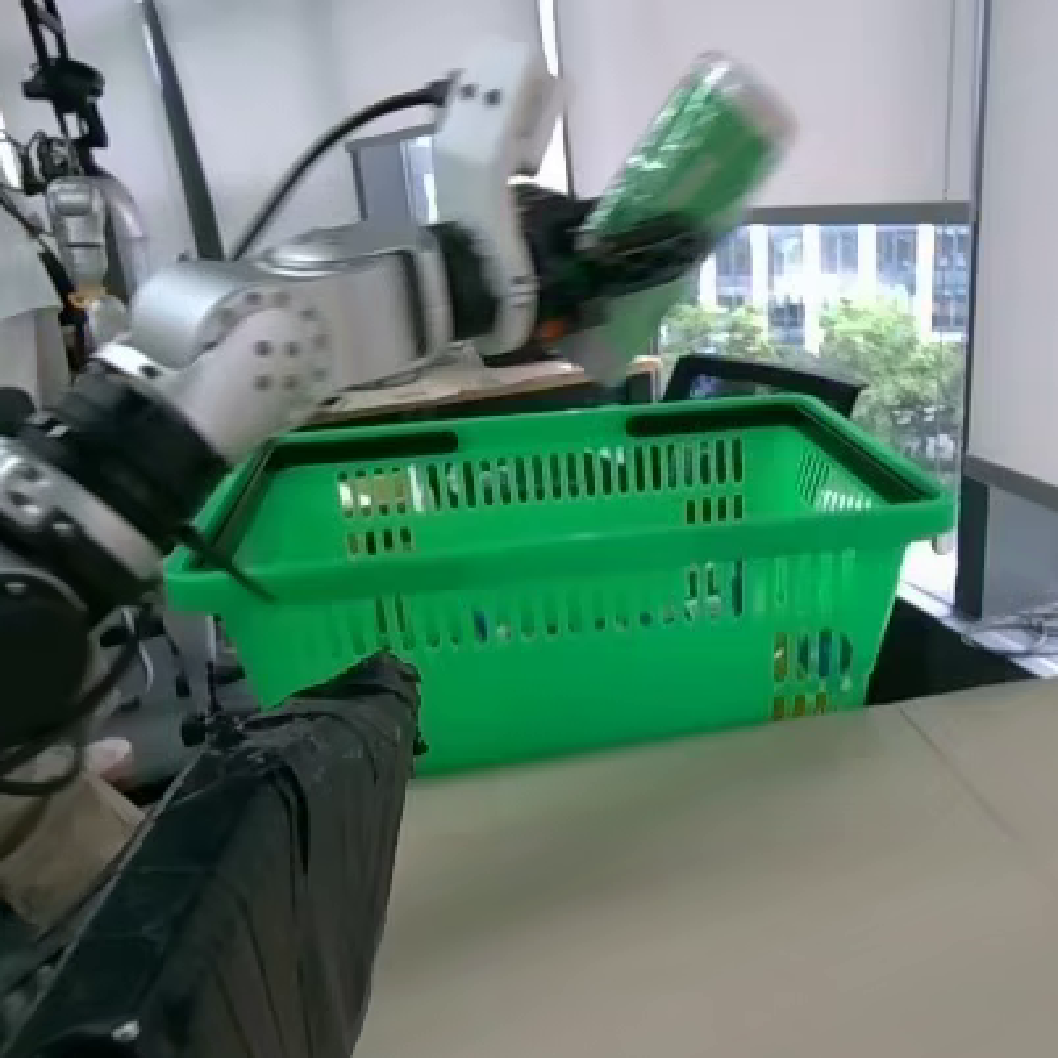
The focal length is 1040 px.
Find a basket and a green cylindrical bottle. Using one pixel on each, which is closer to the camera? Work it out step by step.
Basket: pixel (601, 577), depth ≈ 52.1 cm
Green cylindrical bottle: pixel (725, 130), depth ≈ 41.6 cm
Depths: 41.6 < 52.1
Answer: green cylindrical bottle
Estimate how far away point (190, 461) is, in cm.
36.6
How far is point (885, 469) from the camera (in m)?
0.608
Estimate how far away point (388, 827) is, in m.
0.092
